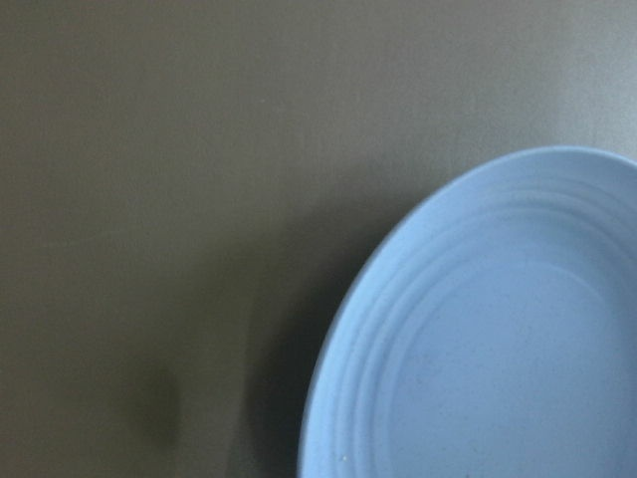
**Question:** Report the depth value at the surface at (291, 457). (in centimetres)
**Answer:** 17.0 centimetres

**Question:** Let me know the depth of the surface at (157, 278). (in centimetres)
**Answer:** 15.7 centimetres

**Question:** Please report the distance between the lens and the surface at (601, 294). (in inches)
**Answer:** 8.5 inches

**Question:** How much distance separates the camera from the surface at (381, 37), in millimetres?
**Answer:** 185 millimetres

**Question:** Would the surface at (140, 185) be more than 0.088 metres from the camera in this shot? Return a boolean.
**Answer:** true

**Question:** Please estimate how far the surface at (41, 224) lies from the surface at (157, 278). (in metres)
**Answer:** 0.039 metres

